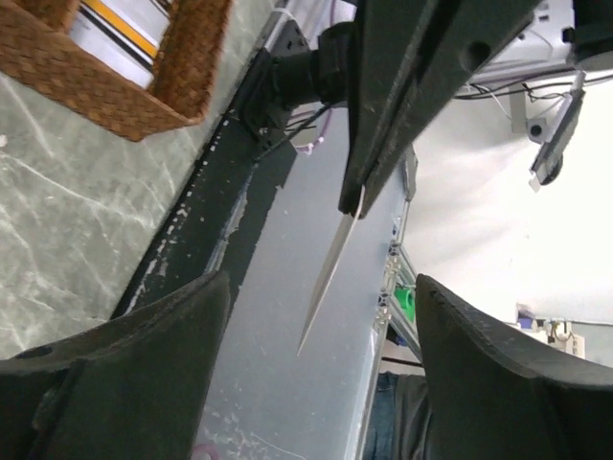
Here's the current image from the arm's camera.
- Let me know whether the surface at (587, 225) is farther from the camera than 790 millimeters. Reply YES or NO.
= YES
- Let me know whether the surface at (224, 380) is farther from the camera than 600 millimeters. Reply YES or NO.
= NO
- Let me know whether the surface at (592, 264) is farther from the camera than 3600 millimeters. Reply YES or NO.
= NO
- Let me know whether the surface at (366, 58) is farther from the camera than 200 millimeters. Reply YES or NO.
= NO
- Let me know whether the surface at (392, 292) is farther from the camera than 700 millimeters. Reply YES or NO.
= YES
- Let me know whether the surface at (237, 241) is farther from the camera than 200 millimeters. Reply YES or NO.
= YES
